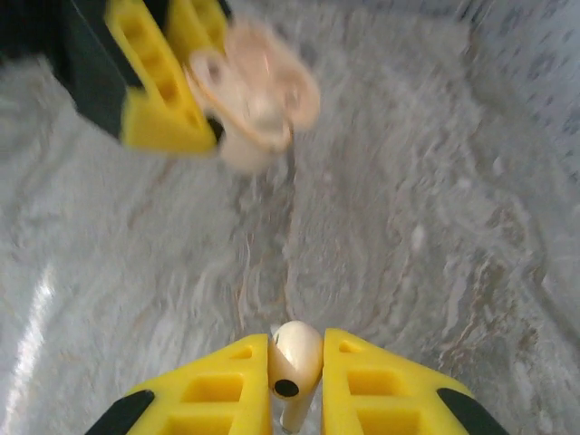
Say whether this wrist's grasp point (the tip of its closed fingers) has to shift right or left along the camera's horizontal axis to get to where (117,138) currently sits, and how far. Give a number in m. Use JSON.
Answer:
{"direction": "left", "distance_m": 0.078}

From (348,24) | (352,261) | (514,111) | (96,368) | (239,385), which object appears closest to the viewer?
(239,385)

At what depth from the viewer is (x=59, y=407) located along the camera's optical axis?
0.239m

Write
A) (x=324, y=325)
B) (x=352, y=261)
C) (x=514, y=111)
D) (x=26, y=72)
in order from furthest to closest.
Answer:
1. (x=514, y=111)
2. (x=26, y=72)
3. (x=352, y=261)
4. (x=324, y=325)

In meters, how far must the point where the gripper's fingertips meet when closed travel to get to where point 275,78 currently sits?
0.112

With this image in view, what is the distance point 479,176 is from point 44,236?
18.44 inches

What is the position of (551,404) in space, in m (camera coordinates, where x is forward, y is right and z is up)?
(0.304, 0.226, -0.162)

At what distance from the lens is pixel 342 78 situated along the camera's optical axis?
0.485 m

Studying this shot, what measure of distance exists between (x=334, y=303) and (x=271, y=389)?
239 millimetres

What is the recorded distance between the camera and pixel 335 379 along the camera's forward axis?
2.66 inches

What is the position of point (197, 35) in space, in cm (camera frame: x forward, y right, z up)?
(15.2, -4.1, 7.9)

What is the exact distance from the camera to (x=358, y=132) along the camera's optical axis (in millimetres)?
435

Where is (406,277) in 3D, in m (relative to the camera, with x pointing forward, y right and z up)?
(0.342, 0.111, -0.058)

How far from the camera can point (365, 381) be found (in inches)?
2.83

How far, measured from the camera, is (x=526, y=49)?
1.865 ft

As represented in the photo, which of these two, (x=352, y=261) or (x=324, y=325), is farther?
(x=352, y=261)

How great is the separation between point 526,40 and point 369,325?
559mm

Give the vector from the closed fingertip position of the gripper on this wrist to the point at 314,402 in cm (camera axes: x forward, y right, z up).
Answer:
(17.7, 1.7, -10.7)

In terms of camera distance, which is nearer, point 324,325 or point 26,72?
point 324,325

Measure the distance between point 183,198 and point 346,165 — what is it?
0.182 metres

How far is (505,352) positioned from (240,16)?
1.758 feet

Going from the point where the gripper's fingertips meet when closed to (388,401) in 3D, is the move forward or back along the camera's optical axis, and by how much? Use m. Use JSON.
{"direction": "back", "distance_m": 0.033}

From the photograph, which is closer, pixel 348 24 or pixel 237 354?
pixel 237 354

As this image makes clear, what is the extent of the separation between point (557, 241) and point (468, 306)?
163mm

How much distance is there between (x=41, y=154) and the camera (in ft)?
1.107

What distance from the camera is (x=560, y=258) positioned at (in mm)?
392

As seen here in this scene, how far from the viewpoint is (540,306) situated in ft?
1.162
